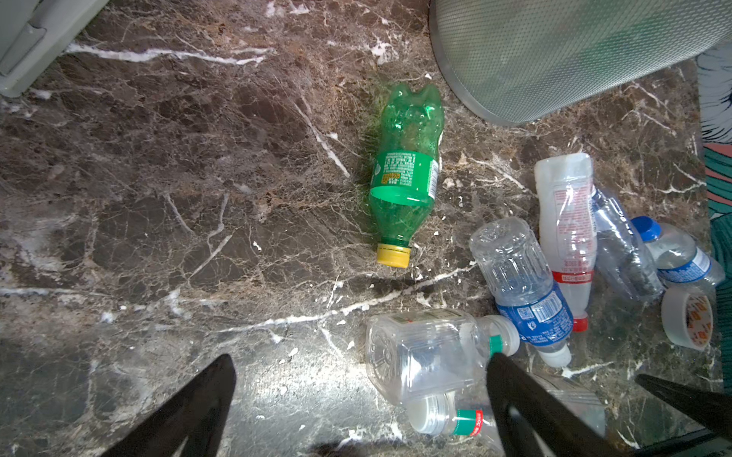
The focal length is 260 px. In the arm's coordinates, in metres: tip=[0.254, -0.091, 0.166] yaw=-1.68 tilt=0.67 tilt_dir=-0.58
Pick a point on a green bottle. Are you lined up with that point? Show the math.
Green bottle: at (413, 116)
Spot straight below the gripper: (299, 299)
Offset right in the image ≈ 0.088 m
Offset up in the image ≈ 0.151 m
Image right, in the arm's axes = (cos(yaw), sin(yaw)) = (cos(-1.68), sin(-1.68)) = (-0.109, -0.994)
Image up, in the arm's axes = (-sin(yaw), cos(yaw)) = (0.994, -0.109)
Move = offset right × image right + offset up × image up = 0.088 × (-0.109, -0.994) + 0.151 × (0.994, -0.109) = (0.141, -0.104) m
Target = tip + move = (0.254, -0.091) + (0.141, -0.104) = (0.395, -0.195) m
Length of the move = √(0.141² + (-0.104)²) = 0.175 m
Lined up (within 0.02 m)? 0.175 ≥ 0.02, so no
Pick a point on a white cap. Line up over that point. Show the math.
White cap: at (557, 359)
Spot straight below the gripper: (299, 299)
Offset right in the image ≈ 0.276 m
Offset up in the image ≈ -0.071 m
Image right, in the arm's axes = (cos(yaw), sin(yaw)) = (cos(-1.68), sin(-1.68)) = (-0.109, -0.994)
Image up, in the arm's axes = (-sin(yaw), cos(yaw)) = (0.994, -0.109)
Move = offset right × image right + offset up × image up = 0.276 × (-0.109, -0.994) + (-0.071) × (0.994, -0.109) = (-0.101, -0.267) m
Target = tip + move = (0.254, -0.091) + (-0.101, -0.267) = (0.153, -0.358) m
Length of the move = √((-0.101)² + (-0.267)²) = 0.285 m
Lined up already (within 0.02 m)? 0.285 ≥ 0.02, so no
